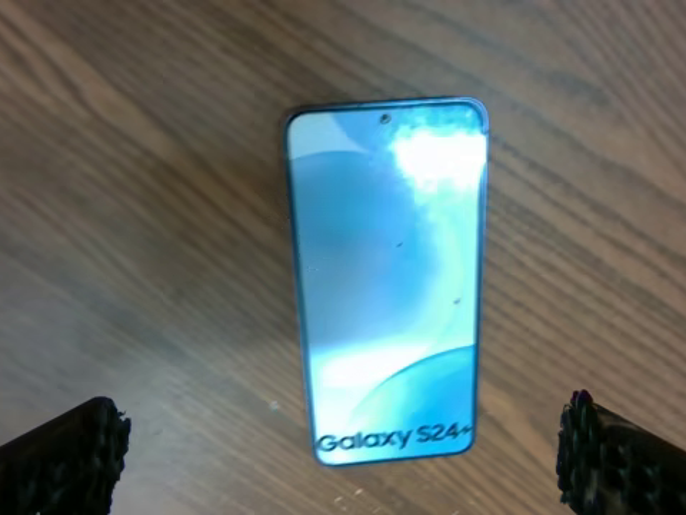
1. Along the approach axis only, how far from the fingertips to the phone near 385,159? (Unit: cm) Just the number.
10.2
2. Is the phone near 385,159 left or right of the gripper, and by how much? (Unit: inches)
0.6 right
